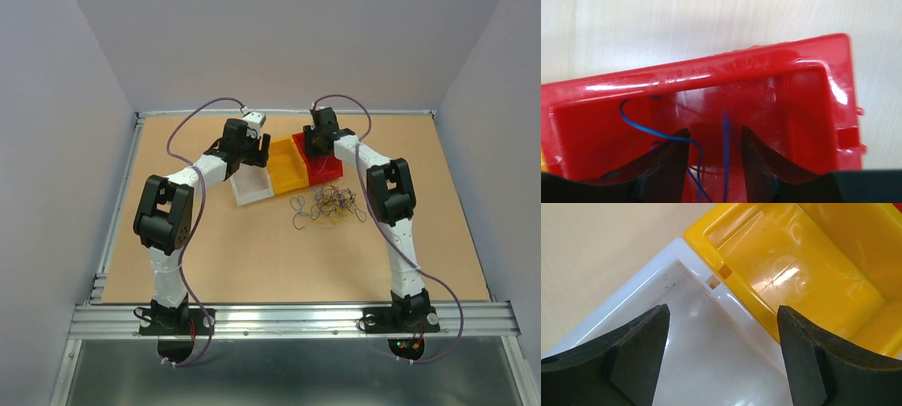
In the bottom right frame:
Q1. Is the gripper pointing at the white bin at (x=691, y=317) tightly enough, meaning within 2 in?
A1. No.

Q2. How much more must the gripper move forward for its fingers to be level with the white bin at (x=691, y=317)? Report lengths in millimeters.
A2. Approximately 38 mm.

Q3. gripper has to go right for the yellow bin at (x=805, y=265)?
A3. Yes.

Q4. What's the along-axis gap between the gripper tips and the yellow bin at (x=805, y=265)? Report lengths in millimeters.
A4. Approximately 81 mm.

